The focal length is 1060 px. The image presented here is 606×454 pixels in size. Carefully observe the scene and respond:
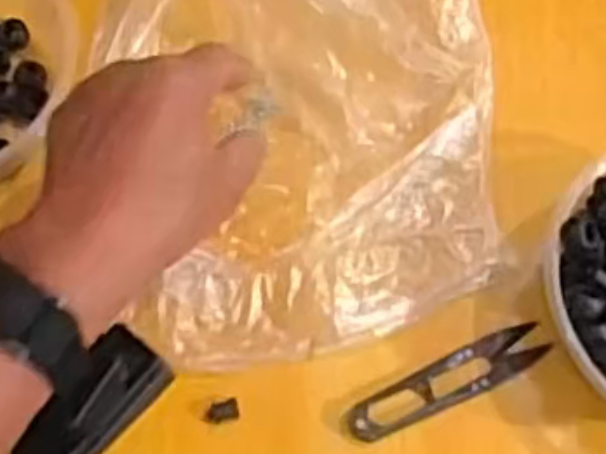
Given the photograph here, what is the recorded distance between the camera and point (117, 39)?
56.6cm

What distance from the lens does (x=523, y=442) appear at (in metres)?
0.510

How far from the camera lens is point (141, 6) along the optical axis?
55.9cm

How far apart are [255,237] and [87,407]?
0.147 meters

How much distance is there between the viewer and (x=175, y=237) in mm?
434

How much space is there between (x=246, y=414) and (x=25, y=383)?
0.469ft

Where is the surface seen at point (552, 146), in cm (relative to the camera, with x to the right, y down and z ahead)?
(13.2, -4.3, 56.2)

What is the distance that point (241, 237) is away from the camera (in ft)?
1.775

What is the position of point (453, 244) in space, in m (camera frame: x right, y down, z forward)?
(0.075, 0.008, 0.537)

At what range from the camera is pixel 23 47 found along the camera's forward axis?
0.573 m

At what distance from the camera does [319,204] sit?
0.546 meters

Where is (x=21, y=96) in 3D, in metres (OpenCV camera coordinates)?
(-0.147, -0.069, 0.548)

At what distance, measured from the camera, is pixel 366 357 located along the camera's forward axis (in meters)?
0.519

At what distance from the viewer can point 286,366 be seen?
51.7 cm
